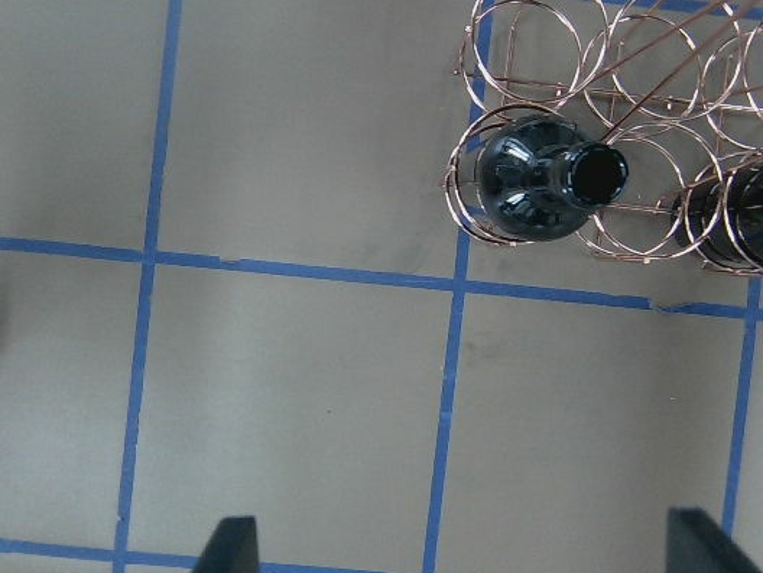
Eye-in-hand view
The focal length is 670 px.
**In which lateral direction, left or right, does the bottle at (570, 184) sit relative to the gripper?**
Right

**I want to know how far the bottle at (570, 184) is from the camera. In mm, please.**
Roughly 280 millimetres

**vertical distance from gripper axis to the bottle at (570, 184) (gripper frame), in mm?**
Up: 83 millimetres

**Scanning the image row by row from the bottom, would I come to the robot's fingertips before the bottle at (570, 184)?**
Yes

